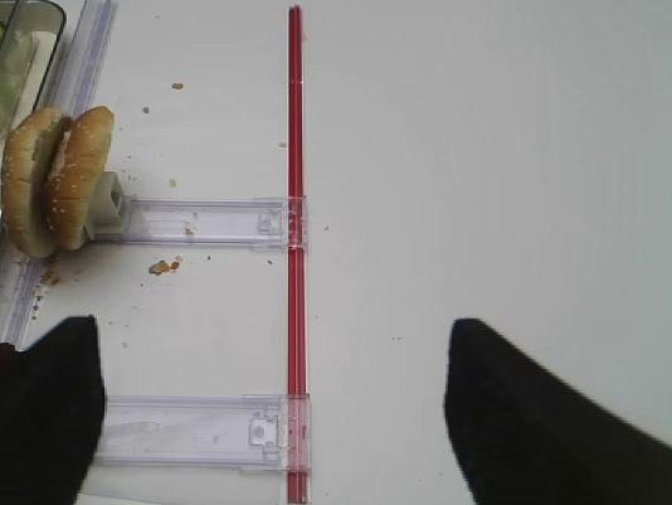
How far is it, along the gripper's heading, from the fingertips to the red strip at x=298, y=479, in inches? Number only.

5.4

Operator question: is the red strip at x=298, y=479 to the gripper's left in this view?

nope

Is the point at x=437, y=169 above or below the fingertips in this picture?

above

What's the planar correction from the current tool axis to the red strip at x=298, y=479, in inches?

0.5 right, 6.8 down

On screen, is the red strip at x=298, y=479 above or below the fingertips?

below

